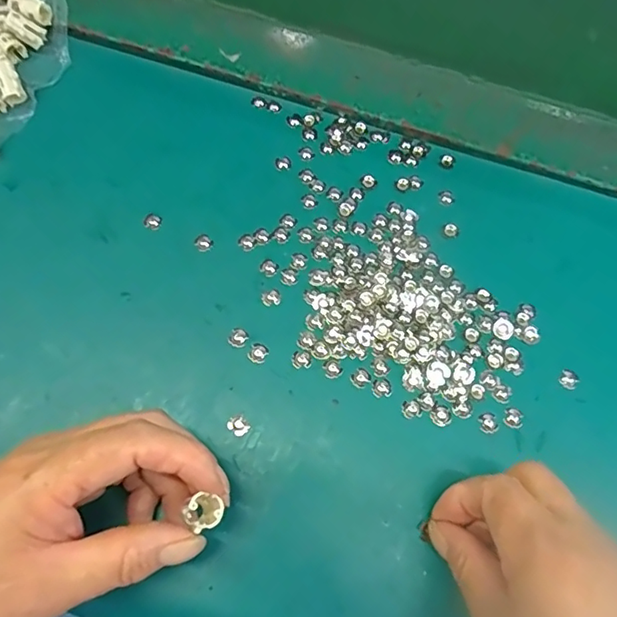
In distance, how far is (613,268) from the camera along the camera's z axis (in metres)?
0.311

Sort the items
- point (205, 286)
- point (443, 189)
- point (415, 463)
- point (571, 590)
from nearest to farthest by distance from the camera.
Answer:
1. point (571, 590)
2. point (415, 463)
3. point (205, 286)
4. point (443, 189)

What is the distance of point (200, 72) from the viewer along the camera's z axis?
0.341 metres

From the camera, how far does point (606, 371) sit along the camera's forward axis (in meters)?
0.290

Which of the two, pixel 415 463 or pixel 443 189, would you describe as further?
pixel 443 189

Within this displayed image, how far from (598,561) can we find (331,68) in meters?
0.305

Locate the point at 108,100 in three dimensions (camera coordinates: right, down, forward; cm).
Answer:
(-12.5, -13.0, 33.0)

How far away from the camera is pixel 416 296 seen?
0.973 feet

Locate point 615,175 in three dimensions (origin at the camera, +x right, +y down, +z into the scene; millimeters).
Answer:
(188, -81, 325)

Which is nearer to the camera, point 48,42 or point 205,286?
point 205,286

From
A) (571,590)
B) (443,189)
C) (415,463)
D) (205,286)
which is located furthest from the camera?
(443,189)

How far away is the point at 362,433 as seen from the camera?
272 mm

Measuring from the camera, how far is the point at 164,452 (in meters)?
0.201

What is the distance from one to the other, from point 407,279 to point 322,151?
0.328ft

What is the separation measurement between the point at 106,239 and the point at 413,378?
18.8cm

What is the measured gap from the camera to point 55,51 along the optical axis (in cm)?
34.5

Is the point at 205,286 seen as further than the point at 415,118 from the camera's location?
No

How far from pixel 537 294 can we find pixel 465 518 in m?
0.136

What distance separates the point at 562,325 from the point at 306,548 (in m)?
0.183

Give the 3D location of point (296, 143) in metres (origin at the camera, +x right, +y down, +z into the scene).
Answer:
(-0.008, -0.104, 0.333)

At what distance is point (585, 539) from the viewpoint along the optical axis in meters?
0.197

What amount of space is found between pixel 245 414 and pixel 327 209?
130 millimetres

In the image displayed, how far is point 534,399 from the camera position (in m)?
0.283
